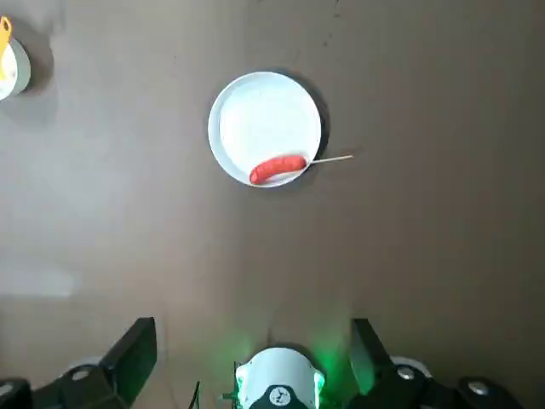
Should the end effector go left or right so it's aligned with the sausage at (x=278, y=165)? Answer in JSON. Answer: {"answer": "right"}
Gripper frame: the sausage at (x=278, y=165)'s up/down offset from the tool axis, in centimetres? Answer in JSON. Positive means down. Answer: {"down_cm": -7.5}
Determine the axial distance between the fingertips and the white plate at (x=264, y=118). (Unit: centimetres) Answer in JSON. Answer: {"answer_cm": 40.9}
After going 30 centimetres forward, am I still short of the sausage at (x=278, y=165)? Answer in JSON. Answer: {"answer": true}
